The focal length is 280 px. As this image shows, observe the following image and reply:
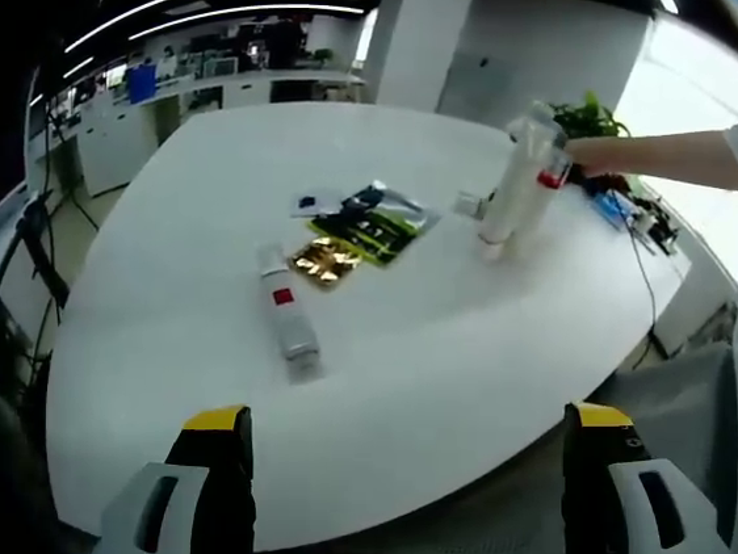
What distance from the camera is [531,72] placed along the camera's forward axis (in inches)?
70.95

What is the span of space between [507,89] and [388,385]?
3115 millimetres

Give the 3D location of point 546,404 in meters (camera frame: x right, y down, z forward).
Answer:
(0.161, 0.117, 0.197)

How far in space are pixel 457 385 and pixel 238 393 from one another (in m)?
0.174

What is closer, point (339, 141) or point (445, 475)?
point (445, 475)

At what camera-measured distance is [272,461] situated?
148 millimetres

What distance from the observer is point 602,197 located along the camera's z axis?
625 mm

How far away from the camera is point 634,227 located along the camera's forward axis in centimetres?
65.6

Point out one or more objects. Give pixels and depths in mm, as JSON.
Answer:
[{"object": "red label", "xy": [282, 297], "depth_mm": 214}, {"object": "white table", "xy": [414, 349], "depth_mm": 228}]

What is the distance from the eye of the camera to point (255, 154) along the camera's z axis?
1.562 feet

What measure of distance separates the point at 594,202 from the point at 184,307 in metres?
1.036

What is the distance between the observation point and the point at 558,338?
0.257 metres

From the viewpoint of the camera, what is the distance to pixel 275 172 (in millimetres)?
424

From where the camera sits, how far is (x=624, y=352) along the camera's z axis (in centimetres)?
24.9

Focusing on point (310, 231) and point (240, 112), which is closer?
point (310, 231)

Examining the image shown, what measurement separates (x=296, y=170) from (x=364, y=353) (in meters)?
0.348

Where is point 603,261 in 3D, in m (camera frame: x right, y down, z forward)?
(0.466, -0.038, 0.412)

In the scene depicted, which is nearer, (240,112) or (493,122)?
(240,112)
